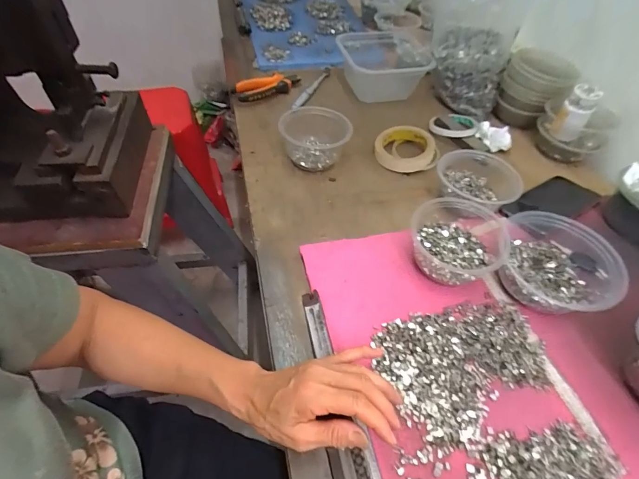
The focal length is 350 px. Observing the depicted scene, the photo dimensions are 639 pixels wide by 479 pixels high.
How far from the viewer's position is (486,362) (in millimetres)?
374

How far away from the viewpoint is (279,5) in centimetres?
94.3

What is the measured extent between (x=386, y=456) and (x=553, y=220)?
0.343 metres

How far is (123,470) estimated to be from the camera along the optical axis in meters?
0.376

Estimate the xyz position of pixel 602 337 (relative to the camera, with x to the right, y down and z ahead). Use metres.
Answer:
(0.319, 0.110, 0.389)

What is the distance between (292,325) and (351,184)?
0.858ft

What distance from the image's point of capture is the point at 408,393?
0.351 m

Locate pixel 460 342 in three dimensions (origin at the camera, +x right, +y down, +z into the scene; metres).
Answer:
(0.157, 0.115, 0.384)

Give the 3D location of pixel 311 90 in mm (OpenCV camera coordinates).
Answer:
(-17, -309, 716)

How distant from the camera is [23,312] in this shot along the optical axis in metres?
0.246

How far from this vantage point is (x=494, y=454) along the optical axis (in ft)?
1.047

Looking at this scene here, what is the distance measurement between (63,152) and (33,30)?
0.144 metres

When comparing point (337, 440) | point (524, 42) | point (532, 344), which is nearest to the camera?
point (337, 440)

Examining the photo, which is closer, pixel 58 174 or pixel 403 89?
pixel 58 174

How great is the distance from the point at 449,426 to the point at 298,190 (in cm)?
37.0

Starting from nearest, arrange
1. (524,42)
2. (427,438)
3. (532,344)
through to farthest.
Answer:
(427,438), (532,344), (524,42)

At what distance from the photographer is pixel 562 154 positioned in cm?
61.1

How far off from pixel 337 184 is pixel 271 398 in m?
0.350

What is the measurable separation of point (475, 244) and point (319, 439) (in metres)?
0.300

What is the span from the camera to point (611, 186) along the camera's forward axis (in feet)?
1.842

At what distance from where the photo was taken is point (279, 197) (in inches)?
20.91

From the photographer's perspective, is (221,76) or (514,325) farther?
(221,76)
